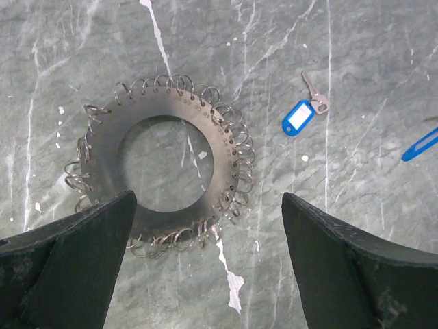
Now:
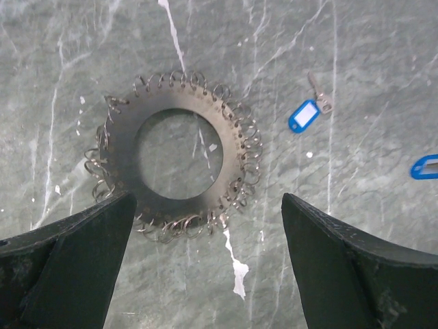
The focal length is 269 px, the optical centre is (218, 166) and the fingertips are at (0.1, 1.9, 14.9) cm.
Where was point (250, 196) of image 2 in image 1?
[243, 205]
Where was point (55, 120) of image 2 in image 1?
[33, 133]
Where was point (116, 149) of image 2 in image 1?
[99, 162]
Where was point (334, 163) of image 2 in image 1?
[331, 166]
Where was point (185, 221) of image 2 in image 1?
[175, 235]
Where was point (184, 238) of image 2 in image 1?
[175, 252]
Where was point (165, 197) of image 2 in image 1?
[153, 211]
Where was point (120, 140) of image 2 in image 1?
[102, 152]
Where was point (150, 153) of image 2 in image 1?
[136, 164]
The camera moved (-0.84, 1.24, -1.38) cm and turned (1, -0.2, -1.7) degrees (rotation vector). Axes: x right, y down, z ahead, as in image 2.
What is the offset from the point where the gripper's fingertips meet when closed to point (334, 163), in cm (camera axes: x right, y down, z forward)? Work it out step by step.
Same point in image 1: (331, 166)
Lens distortion: small
Corrected for the turn = (331, 166) rotated by (-1, 0.2, 1.7) degrees = (332, 174)
Disparity in y = 174 - 163 = 11 px
Pixels from centre = 174 - 166 = 8 px
Depth = (focal length · move down - pixels from centre · move ahead) / disparity = (269 · 1.24 - 8 · (-1.38)) / 11 = (333.56 - (-11.04)) / 11 = 344.6 / 11 = 31.3 cm
Right of the camera = (x - centre x) · depth / focal length = (334 - 218) · 31.3 / 269 = 13.5 cm
Down from the camera = (y - centre y) · depth / focal length = (163 - 166) · 31.3 / 269 = -0.3 cm
Offset = (right, down, depth) - fingertips = (13.5, -0.3, 31.3) - (0.1, 1.9, 14.9) = (13.4, -2.2, 16.4) cm
Between the fingers? no
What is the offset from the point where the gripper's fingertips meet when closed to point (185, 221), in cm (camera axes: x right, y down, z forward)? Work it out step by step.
Same point in image 1: (175, 235)
Lens distortion: small
Corrected for the turn = (175, 235) rotated by (-1, 0.2, 1.7) degrees = (174, 239)
Disparity in y = 239 - 221 = 18 px
Pixels from centre = 239 - 166 = 73 px
Depth = (focal length · move down - pixels from centre · move ahead) / disparity = (269 · 1.24 - 73 · (-1.38)) / 18 = (333.56 - (-100.74)) / 18 = 434.3 / 18 = 24.1 cm
Right of the camera = (x - centre x) · depth / focal length = (185 - 218) · 24.1 / 269 = -3.0 cm
Down from the camera = (y - centre y) · depth / focal length = (221 - 166) · 24.1 / 269 = 4.9 cm
Offset = (right, down, depth) - fingertips = (-3.0, 4.9, 24.1) - (0.1, 1.9, 14.9) = (-3.1, 3.0, 9.2) cm
Between the fingers? no
